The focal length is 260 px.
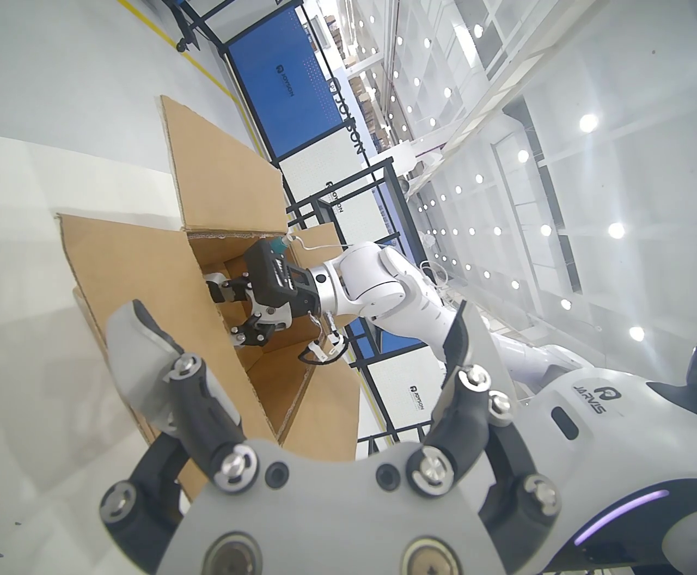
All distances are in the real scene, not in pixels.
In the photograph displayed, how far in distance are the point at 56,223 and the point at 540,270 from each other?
6449 mm

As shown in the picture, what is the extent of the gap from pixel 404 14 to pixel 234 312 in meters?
6.273

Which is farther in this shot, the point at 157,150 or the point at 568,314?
the point at 568,314

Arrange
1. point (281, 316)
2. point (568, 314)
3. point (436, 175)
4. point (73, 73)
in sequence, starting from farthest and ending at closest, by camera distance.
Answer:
1. point (436, 175)
2. point (568, 314)
3. point (73, 73)
4. point (281, 316)

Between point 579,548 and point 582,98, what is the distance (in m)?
5.250

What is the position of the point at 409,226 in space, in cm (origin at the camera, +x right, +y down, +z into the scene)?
(32.5, -28.1, 110.4)

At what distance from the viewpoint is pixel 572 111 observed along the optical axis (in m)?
3.459

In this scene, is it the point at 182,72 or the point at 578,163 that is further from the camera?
the point at 578,163

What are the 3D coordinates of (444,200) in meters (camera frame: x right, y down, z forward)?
(2.809, -2.313, 6.499)

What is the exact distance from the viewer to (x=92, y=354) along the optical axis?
26.1 centimetres

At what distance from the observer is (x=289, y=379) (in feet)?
1.321

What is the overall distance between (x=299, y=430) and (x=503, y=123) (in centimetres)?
609.2

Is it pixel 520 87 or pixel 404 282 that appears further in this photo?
pixel 520 87

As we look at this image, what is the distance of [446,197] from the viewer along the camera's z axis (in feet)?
21.275

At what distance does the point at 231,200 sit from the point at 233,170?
0.043 meters

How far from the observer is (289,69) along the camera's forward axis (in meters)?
2.803

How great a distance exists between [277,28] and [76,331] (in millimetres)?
3839

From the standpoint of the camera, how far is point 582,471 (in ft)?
1.083

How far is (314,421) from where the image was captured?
32.7 cm

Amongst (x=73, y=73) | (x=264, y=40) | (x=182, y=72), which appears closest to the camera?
(x=73, y=73)

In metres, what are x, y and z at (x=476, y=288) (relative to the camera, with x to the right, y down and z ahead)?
(3.614, -0.089, 6.518)

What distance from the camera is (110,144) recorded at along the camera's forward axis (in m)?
1.128

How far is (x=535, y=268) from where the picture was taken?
5.075m
